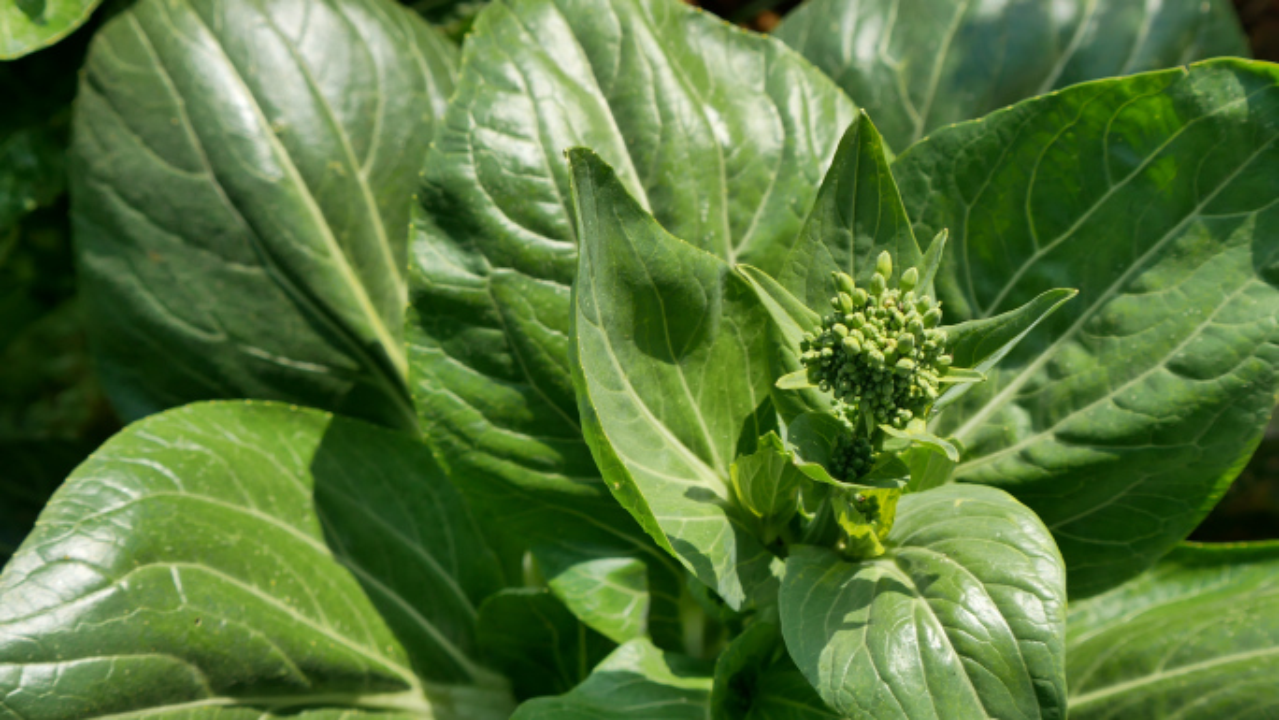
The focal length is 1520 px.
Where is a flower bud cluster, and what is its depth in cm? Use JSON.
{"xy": [879, 346], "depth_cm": 29.0}
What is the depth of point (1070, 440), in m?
0.369
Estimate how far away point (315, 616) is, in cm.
38.2
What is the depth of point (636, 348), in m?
0.336
